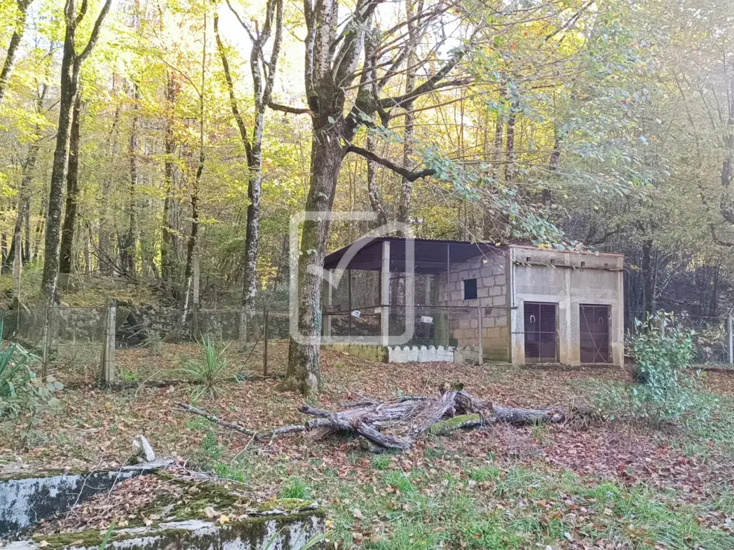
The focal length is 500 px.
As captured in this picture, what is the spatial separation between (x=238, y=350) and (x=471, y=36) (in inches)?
261

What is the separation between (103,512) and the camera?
282cm

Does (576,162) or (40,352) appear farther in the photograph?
(576,162)

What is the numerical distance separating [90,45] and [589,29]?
970 cm

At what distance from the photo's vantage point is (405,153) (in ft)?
36.6

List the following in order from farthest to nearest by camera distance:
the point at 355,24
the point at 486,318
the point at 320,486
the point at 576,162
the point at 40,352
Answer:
the point at 486,318 > the point at 576,162 > the point at 40,352 > the point at 355,24 > the point at 320,486

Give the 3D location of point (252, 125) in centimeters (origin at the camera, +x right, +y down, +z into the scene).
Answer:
(-334, -435, 1452)

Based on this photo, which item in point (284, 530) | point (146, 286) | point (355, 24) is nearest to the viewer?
point (284, 530)

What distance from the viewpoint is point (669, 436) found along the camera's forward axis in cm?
661

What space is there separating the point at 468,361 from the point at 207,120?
32.0 ft

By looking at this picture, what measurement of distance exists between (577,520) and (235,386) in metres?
5.22

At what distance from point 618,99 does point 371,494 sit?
18.7 ft

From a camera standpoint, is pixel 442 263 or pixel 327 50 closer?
pixel 327 50

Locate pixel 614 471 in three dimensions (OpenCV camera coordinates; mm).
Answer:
(2487, 1983, 5156)

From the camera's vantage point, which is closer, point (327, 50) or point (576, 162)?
point (327, 50)

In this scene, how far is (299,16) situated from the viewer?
44.8 ft

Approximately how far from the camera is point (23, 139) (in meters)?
13.7

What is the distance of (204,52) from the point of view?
13.6 meters

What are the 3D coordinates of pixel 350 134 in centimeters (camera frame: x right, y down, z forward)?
(-27, -219, 789)

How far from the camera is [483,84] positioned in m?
6.96

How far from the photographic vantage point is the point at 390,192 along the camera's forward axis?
65.4 ft

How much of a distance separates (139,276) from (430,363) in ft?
37.4

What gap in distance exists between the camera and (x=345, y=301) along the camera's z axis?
723 inches
